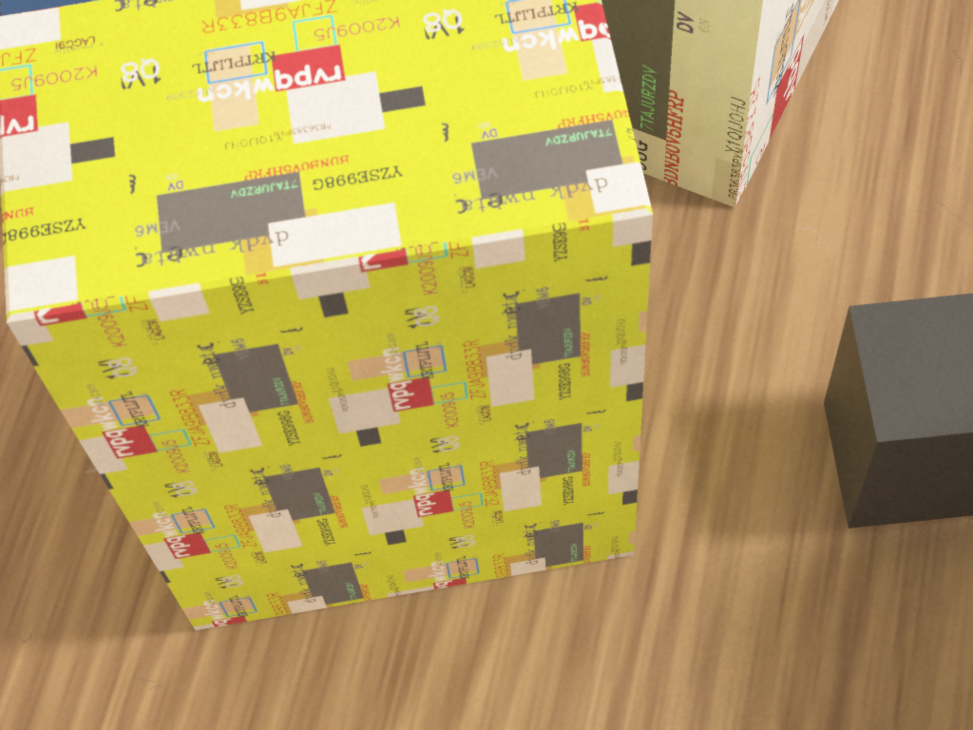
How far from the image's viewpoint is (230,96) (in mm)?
290

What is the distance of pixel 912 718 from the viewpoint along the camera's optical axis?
38.7cm

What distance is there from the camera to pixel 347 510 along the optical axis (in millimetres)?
359

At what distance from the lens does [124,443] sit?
1.039 feet

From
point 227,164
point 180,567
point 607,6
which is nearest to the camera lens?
point 227,164

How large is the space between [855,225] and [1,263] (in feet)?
0.703

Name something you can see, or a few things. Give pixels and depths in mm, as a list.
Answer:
- box (333, 285): 280 mm

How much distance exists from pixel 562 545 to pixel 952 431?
0.088 m

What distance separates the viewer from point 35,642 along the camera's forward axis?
0.406 m

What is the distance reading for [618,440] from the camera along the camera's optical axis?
0.350m

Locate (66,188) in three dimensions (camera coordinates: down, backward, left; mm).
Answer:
(-28, -284, 67)

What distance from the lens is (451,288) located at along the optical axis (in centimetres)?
28.7

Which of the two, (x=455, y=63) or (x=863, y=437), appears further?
(x=863, y=437)

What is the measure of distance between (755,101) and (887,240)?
0.055m

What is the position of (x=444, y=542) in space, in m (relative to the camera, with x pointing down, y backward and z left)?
(0.038, -0.382, 0.009)

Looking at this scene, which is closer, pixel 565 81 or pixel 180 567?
pixel 565 81

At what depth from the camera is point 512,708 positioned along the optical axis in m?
0.393

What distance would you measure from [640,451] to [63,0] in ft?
0.673
